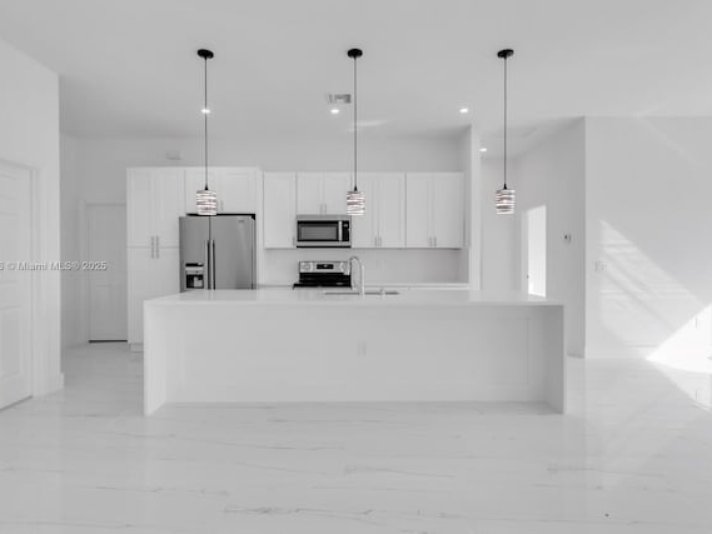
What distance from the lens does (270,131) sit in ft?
18.4

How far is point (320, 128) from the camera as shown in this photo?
548 centimetres

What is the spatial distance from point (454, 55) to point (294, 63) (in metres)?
1.33

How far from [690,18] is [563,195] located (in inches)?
111

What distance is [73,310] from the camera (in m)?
5.73

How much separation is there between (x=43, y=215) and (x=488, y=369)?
3.98 meters

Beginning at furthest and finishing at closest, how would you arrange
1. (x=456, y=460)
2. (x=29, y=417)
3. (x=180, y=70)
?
(x=180, y=70) > (x=29, y=417) > (x=456, y=460)

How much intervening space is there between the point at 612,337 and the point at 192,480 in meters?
4.87

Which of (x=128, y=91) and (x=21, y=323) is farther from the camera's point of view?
(x=128, y=91)

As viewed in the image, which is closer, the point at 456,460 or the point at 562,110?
the point at 456,460

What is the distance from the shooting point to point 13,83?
11.1 ft

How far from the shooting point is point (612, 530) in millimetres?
1842

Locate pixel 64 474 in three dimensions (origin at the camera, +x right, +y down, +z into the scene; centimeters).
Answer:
(-155, 110, 227)

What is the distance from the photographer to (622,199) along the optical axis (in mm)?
5155

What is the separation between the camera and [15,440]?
8.94ft

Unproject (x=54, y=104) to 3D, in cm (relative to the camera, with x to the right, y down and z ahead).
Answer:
(-269, -145, 383)

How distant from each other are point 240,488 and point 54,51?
142 inches

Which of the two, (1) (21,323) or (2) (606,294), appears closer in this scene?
(1) (21,323)

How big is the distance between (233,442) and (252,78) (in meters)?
3.10

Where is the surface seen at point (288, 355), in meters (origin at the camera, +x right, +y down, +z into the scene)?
(-0.55, 0.72, 3.51)

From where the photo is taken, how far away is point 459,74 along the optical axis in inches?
155

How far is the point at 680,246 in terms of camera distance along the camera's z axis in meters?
5.14

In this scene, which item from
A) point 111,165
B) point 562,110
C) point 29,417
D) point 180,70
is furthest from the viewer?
point 111,165
